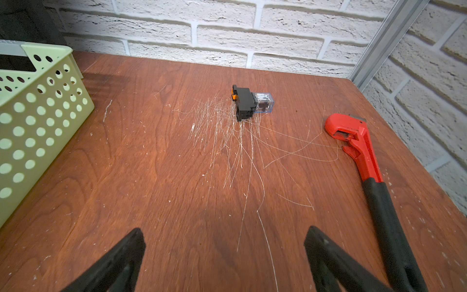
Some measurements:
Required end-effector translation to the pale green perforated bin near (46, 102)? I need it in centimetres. Approximately 21.5 cm to the left, 4.3 cm up and 12.7 cm forward.
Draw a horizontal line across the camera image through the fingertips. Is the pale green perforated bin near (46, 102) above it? Yes.
